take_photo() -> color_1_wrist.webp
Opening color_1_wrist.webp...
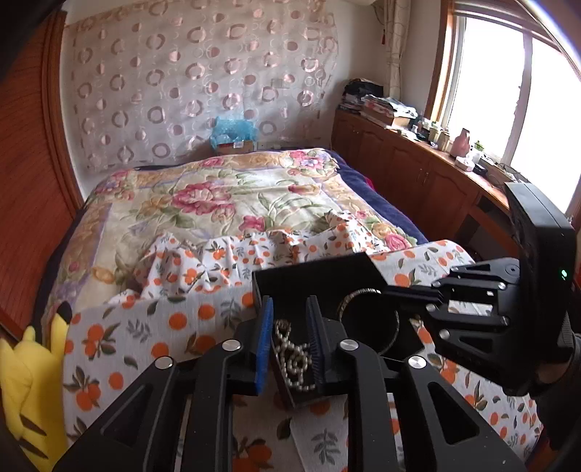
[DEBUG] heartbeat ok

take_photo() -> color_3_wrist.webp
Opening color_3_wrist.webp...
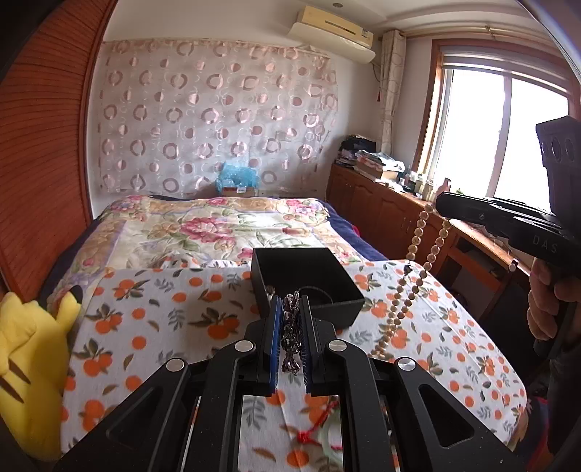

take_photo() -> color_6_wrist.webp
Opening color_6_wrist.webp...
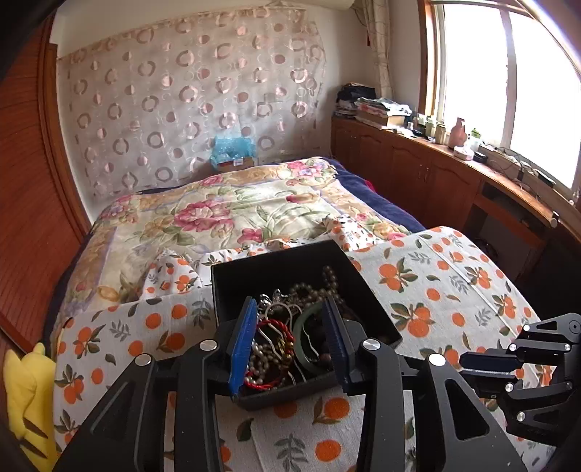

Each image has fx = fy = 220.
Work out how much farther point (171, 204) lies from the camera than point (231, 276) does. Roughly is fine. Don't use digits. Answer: eighty-one centimetres
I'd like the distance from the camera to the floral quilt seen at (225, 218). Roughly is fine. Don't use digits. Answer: ninety centimetres
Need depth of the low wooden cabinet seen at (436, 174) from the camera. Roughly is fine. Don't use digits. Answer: one hundred eleven centimetres
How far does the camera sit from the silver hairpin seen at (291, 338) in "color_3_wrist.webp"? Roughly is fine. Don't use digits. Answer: eleven centimetres
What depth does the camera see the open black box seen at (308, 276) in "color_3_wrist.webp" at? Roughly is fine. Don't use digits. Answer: thirty-eight centimetres
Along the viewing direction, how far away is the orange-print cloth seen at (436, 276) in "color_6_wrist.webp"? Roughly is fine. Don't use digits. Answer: twenty-six centimetres
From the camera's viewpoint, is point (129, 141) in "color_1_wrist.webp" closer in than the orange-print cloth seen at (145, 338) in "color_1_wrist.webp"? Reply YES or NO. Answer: NO
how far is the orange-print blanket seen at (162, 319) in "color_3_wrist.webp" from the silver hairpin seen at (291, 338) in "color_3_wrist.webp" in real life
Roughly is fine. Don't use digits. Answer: twenty-two centimetres
